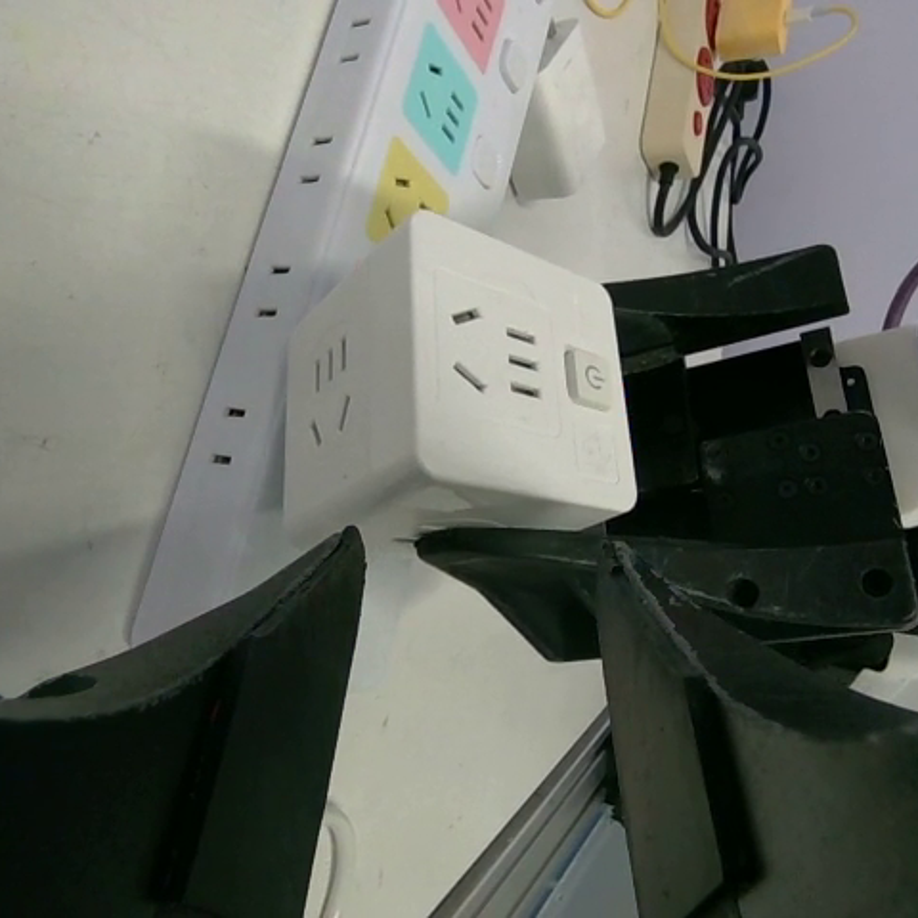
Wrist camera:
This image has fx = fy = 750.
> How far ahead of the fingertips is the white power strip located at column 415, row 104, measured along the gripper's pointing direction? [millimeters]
150
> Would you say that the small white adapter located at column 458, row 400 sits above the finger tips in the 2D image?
yes
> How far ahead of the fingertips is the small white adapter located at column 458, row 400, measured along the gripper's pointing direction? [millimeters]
18
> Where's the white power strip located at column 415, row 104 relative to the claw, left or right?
left
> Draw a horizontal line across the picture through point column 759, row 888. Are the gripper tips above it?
yes
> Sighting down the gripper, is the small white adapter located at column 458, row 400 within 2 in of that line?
yes
